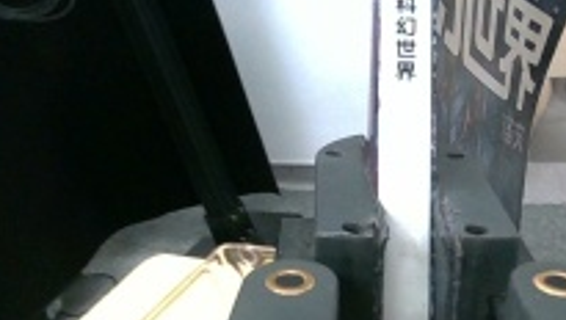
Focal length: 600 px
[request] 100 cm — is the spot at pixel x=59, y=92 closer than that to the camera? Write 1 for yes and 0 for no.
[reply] 0
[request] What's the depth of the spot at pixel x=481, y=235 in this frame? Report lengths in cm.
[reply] Close to 7.6 cm.
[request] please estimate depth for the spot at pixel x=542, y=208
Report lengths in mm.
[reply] It's roughly 1486 mm from the lens.
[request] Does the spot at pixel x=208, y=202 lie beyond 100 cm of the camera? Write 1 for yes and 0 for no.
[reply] 1
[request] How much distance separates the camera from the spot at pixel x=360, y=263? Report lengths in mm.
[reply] I'd estimate 78 mm.
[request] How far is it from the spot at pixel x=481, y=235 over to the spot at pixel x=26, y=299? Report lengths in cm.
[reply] I'd say 172.4 cm.
